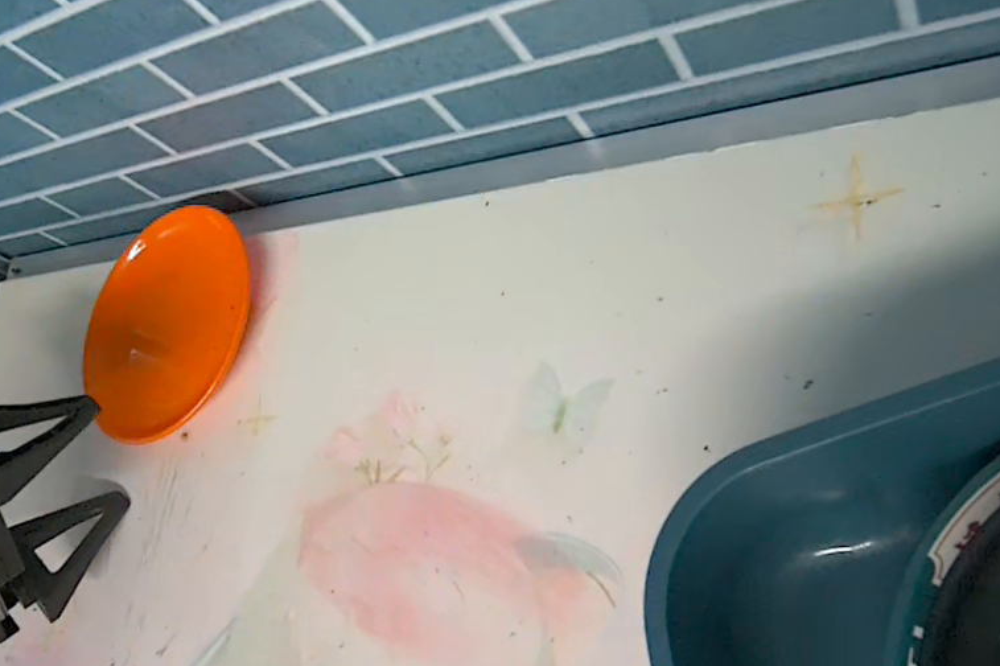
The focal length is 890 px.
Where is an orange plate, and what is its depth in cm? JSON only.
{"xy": [178, 290], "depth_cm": 58.8}
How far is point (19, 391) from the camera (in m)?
0.681
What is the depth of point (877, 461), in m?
0.289
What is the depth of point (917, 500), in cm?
30.5
